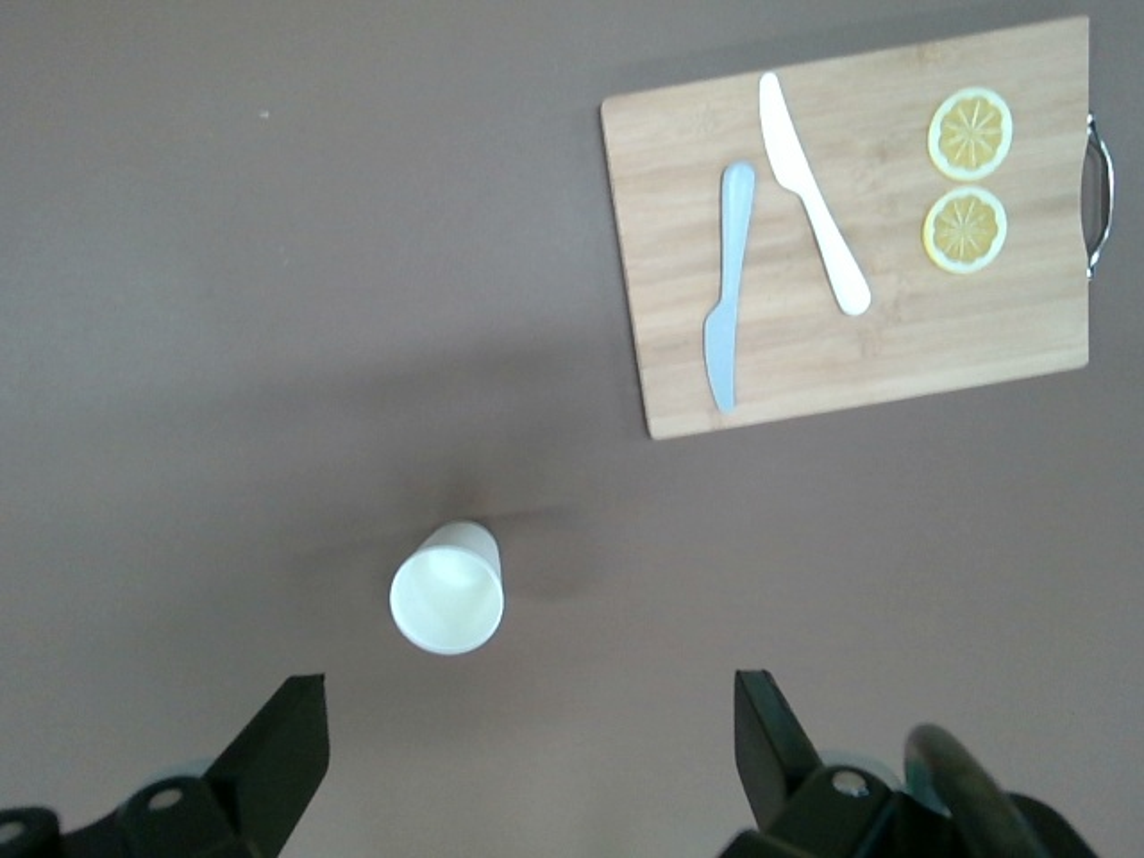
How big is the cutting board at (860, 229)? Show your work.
Real span ≈ 32.5 cm
Edge pixels: (625, 268), (1078, 193)
Apparent span = √((1078 - 625)² + (268 - 193)²) = 459 px
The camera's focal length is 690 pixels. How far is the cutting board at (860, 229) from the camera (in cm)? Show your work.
Distance from the camera = focal length · real span / apparent span = 690 · 32.5 / 459 = 48.9 cm
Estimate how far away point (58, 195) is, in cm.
47.7
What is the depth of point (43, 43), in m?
0.457
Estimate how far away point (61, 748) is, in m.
0.566
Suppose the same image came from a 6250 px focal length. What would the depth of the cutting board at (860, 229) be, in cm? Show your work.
Distance from the camera = focal length · real span / apparent span = 6250 · 32.5 / 459 = 442.5 cm
